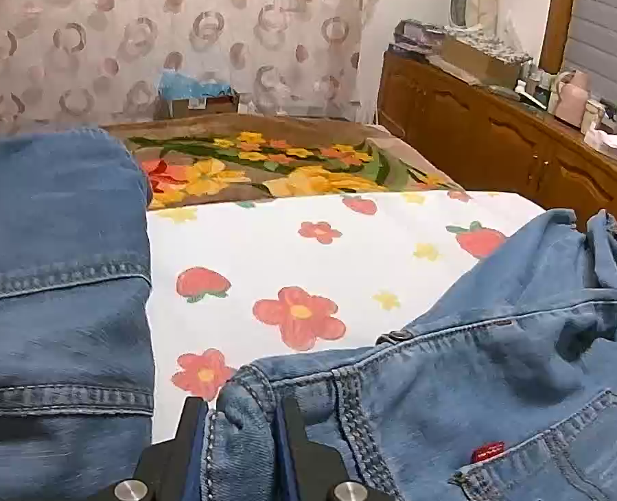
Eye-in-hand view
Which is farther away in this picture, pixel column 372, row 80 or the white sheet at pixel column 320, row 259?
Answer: That's pixel column 372, row 80.
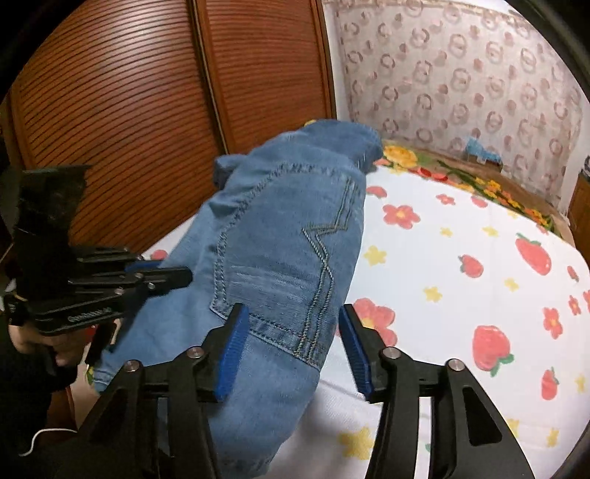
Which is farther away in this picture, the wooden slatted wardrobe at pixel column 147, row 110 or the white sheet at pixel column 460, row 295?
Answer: That's the wooden slatted wardrobe.
